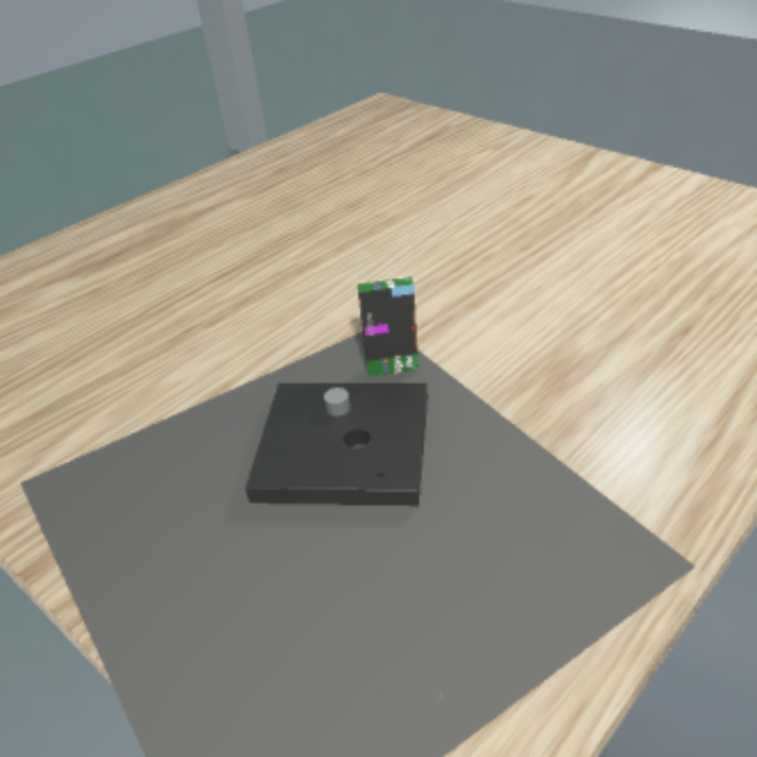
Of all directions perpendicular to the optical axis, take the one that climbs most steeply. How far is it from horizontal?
52°
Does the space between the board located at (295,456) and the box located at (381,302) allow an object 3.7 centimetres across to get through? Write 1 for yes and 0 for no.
0
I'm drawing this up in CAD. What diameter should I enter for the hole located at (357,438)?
2.0 centimetres
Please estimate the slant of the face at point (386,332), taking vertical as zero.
0°
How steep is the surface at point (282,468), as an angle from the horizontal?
0°
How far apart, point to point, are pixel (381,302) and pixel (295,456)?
14.1 centimetres
